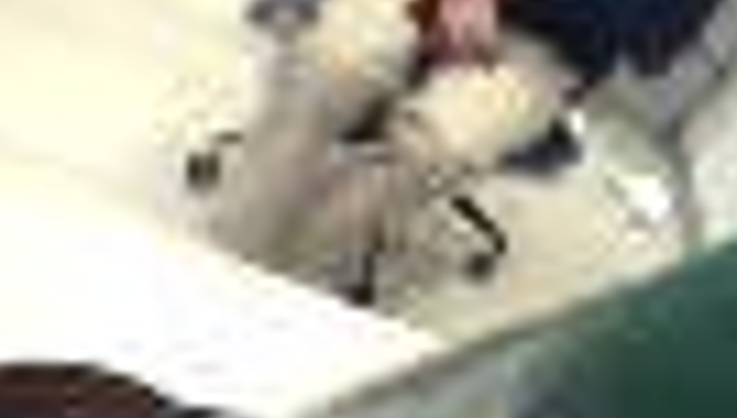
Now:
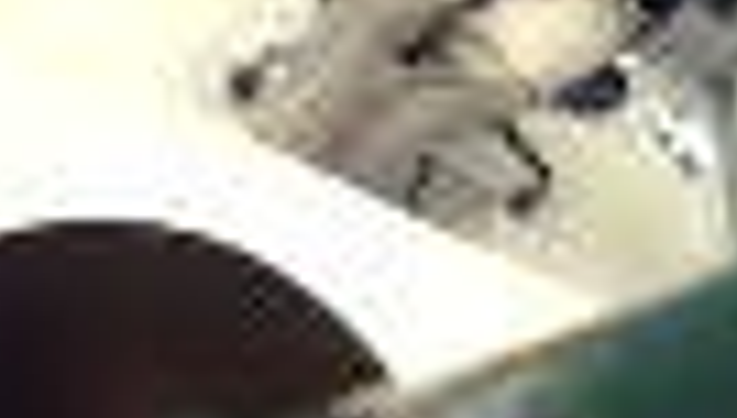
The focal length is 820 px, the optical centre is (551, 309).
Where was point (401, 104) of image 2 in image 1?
[345, 185]
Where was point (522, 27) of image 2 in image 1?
[455, 102]
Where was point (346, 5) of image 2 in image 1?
[292, 89]
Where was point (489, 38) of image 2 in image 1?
[424, 116]
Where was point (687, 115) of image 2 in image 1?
[637, 169]
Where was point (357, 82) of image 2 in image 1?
[304, 166]
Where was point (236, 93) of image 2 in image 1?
[195, 180]
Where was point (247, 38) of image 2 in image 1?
[202, 126]
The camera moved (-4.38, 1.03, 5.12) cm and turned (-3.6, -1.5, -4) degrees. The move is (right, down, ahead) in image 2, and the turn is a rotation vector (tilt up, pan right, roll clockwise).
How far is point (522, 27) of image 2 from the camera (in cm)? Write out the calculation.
Match in image 1: (455, 102)
Lens distortion: too large to triangulate
Estimated depth ~ 108.2 cm
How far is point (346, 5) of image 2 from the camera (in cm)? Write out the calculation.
Match in image 1: (292, 89)
Lens distortion: too large to triangulate
Estimated depth ~ 104.1 cm
